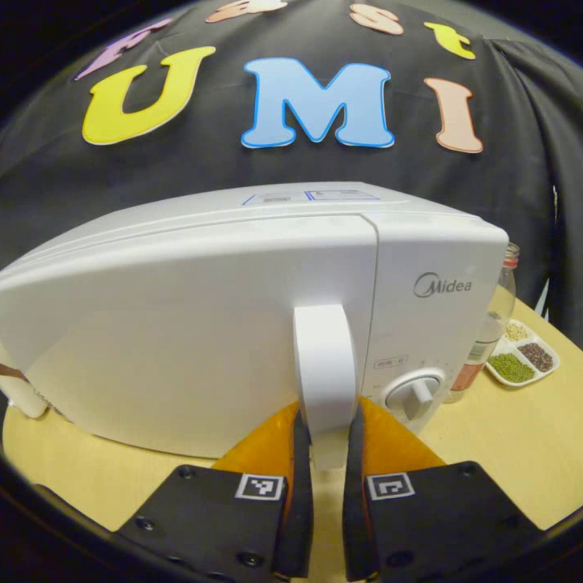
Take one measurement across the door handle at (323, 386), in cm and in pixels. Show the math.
Physical span: about 2.1 cm
Edges: (298, 389), (356, 384)
Span in the image = sqrt((356 - 298)^2 + (389 - 384)^2) = 58 px
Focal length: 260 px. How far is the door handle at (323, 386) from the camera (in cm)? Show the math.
Distance = focal length * physical span / span in the image = 260 * 2.1 / 58 = 9.4 cm
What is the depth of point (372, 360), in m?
0.127
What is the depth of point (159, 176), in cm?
41.7
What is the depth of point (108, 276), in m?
0.082
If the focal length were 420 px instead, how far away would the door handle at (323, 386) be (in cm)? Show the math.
Distance = focal length * physical span / span in the image = 420 * 2.1 / 58 = 15.2 cm
